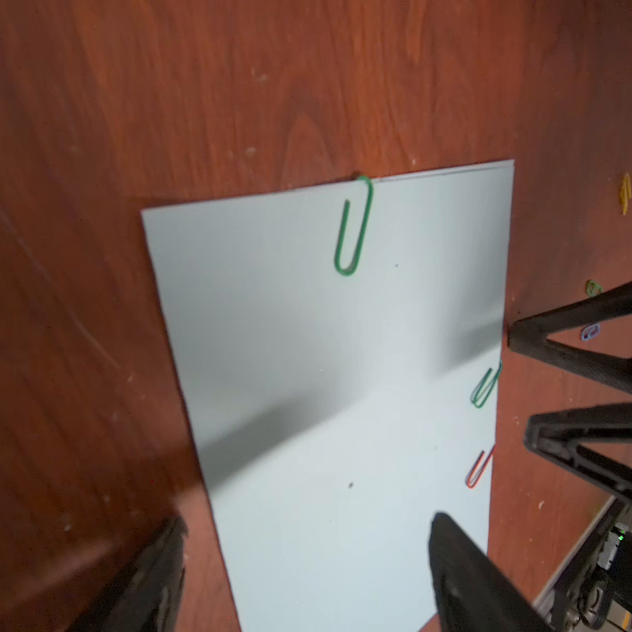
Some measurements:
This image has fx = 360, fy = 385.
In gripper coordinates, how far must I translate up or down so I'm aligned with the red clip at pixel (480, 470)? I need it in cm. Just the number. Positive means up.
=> -6.0
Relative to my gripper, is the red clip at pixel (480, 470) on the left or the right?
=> right
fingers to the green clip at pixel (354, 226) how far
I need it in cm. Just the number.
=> 8.1
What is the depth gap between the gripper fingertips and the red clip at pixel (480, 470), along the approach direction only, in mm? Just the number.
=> 73
